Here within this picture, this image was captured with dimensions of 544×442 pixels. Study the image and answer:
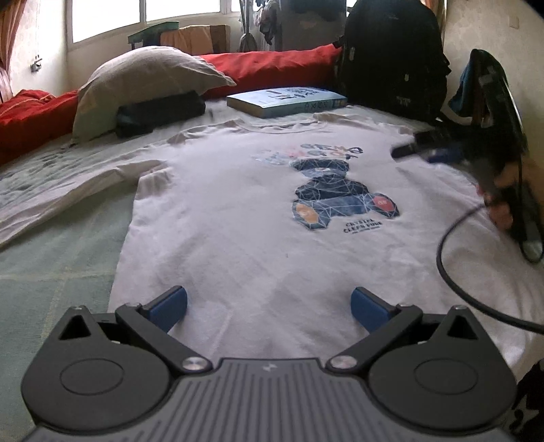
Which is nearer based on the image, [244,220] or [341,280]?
[341,280]

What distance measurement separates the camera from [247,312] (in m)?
0.140

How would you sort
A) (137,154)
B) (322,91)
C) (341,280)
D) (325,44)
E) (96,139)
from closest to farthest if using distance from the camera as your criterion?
(341,280)
(137,154)
(96,139)
(322,91)
(325,44)

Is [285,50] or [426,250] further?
[285,50]

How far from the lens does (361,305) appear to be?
12.0 centimetres

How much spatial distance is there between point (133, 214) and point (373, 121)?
0.440 meters

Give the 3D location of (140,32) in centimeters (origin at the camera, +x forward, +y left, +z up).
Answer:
(125.8, 95.0, 145.1)

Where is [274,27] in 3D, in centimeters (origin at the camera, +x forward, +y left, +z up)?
(137.0, -3.9, 142.4)

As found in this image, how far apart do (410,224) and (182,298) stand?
0.641ft

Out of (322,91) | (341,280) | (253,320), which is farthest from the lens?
(322,91)

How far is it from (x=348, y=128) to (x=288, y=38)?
1585 mm

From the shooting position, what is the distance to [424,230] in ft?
0.649

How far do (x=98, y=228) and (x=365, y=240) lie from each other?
24.0 centimetres

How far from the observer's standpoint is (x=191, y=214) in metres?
0.217

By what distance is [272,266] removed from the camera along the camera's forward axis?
16.9 centimetres

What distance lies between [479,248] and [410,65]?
62.8cm

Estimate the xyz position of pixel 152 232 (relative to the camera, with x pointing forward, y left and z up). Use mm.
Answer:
(194, 97, -3)

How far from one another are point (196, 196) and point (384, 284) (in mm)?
184

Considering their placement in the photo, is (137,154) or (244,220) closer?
(244,220)

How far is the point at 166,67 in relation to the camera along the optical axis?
20.50 inches

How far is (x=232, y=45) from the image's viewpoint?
1630 mm

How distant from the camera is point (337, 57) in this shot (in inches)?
26.01

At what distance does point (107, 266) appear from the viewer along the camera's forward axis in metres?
0.167
